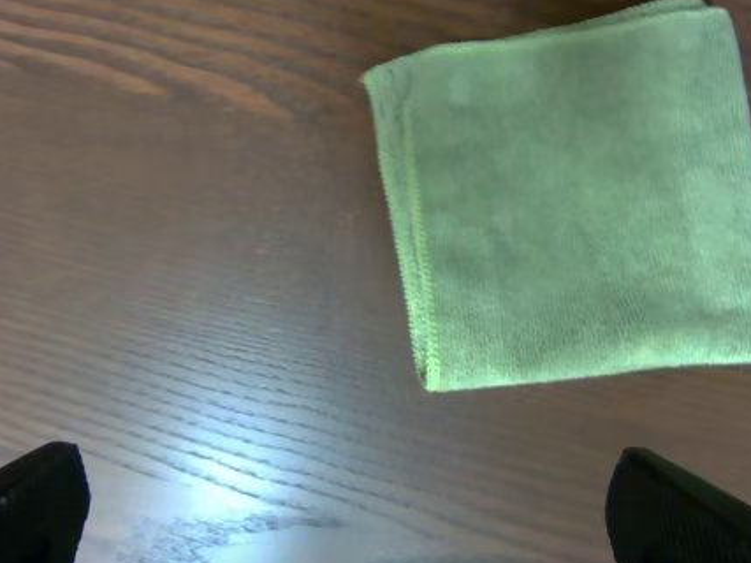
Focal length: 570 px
how far is the yellow-green cloth at pixel [568, 162] off the gripper centerline, left or right?
Answer:
3.8 inches to the right
Given the gripper's current pointing direction, how far ahead of the fingertips is the yellow-green cloth at pixel [568, 162]?
Answer:
about 6.6 inches
